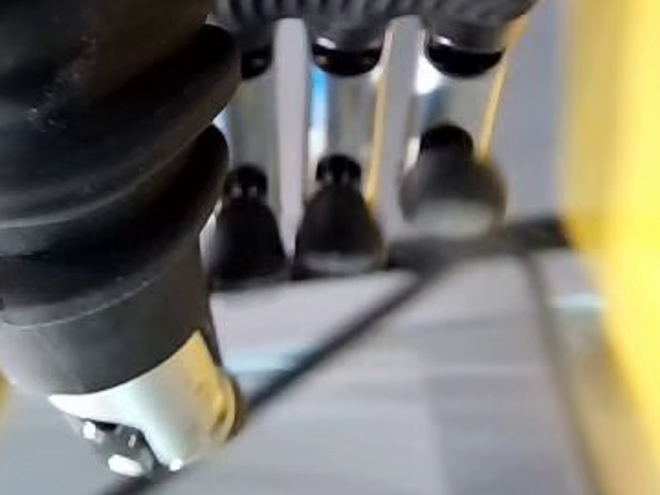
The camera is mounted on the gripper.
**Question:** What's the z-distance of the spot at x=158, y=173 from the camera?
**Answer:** approximately 6.8 cm

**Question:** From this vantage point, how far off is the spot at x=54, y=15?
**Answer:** approximately 4.5 cm

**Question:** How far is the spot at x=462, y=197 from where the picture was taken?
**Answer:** approximately 12.9 cm

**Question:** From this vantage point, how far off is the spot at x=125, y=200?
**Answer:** approximately 6.5 cm

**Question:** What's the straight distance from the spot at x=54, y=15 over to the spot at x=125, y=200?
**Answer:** approximately 2.5 cm

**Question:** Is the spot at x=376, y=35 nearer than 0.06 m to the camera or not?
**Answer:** no

